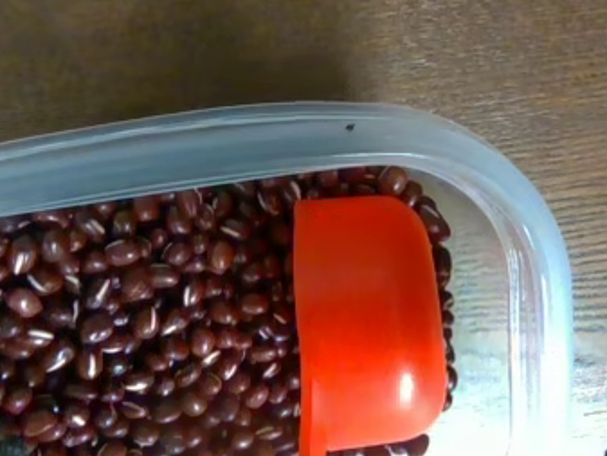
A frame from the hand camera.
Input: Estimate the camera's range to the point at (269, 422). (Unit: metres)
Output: ~0.147 m
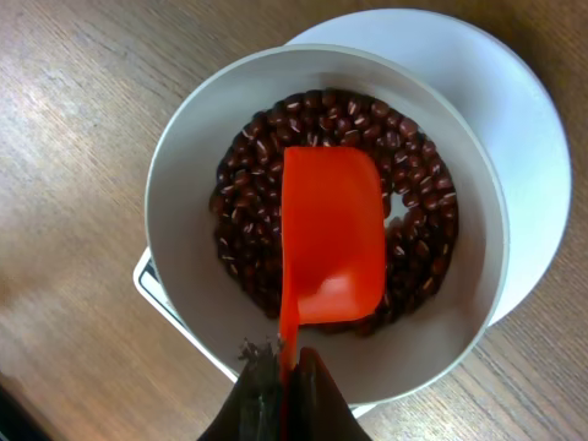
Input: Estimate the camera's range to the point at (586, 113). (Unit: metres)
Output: ~0.165 m
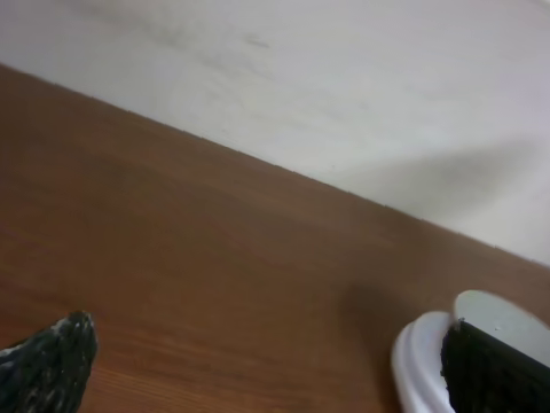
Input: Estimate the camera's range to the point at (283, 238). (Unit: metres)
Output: ~0.457 m
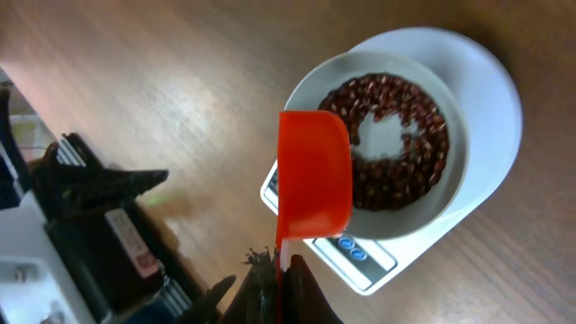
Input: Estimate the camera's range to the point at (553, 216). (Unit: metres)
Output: ~0.207 m
